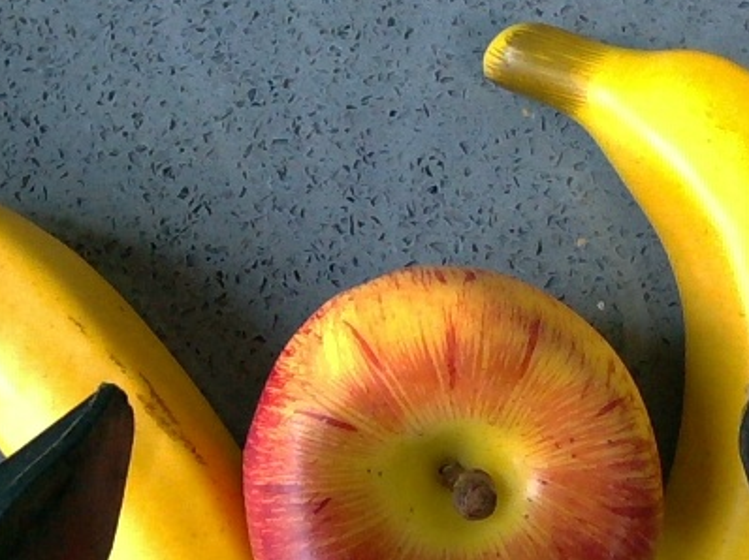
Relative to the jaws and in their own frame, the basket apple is 1 centimetre to the right, 2 centimetres down and 1 centimetre forward.
